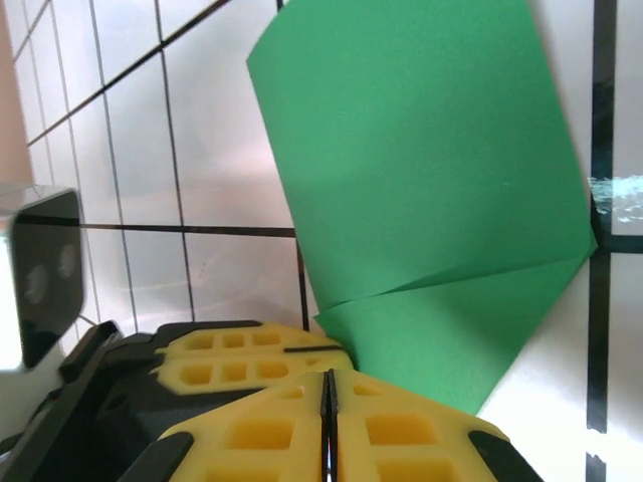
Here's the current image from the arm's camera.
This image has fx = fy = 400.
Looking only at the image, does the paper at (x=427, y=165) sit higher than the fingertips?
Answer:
Yes.
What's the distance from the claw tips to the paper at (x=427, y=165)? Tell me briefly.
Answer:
The paper at (x=427, y=165) lies roughly 67 millimetres from the fingertips.
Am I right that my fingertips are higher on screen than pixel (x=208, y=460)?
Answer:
Yes.
